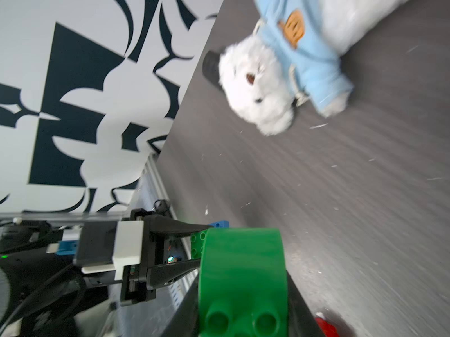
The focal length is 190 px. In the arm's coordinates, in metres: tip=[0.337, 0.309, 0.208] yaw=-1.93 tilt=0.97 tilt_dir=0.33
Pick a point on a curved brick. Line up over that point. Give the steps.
Curved brick: at (244, 262)
Spot straight below the gripper: (352, 242)
Error right in the picture ≈ 0.017 m (as if seen from straight overhead; perspective puts the point's pixel left of the landing spot)
Error up in the picture ≈ 0.013 m (as if seen from straight overhead; perspective puts the point's pixel below the landing spot)
Picture right, in the arm's axes = (cos(yaw), sin(yaw)) = (cos(-1.93), sin(-1.93)) = (-0.352, -0.936)
Picture up, in the arm's axes = (-sin(yaw), cos(yaw)) = (0.936, -0.352)
Move = error right · picture right + error up · picture up = 0.017 · (-0.352, -0.936) + 0.013 · (0.936, -0.352) = (0.006, -0.020) m
New position = tip + move = (0.337, 0.309) + (0.006, -0.020) = (0.343, 0.289) m
Distance to move = √(0.006² + (-0.020)²) = 0.021 m
Already lined up (within 0.02 m)? 0.021 ≥ 0.02, so no
